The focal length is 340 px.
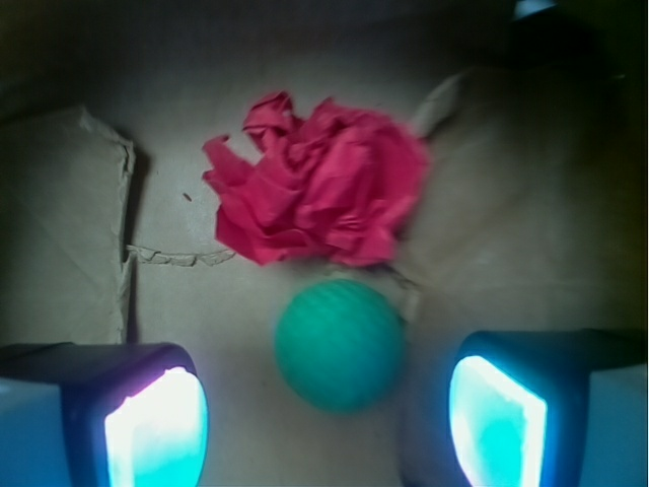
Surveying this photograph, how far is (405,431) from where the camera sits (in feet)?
0.378

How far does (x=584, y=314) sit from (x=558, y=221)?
0.033 meters

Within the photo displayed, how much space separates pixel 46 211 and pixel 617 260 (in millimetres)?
212

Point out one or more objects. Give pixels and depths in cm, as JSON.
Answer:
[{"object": "green ball", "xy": [341, 342], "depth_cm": 8.7}, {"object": "red tuft", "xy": [319, 194], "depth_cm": 8.4}]

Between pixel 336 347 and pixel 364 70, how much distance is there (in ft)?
0.311

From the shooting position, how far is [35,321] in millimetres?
129

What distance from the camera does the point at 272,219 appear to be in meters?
0.088

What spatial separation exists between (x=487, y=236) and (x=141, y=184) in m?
0.128

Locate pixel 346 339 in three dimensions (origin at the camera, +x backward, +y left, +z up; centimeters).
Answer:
(-8.7, -1.0, -2.4)

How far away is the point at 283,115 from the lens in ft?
0.325

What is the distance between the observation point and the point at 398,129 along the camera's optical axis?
8.5cm

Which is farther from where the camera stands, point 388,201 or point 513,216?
point 513,216

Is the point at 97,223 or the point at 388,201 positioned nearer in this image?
the point at 388,201

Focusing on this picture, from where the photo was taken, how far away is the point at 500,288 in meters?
0.113

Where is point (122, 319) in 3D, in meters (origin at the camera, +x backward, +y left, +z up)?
(-0.123, 0.070, -0.026)

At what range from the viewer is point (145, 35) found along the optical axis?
0.384 feet

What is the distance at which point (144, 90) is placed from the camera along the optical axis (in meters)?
0.125
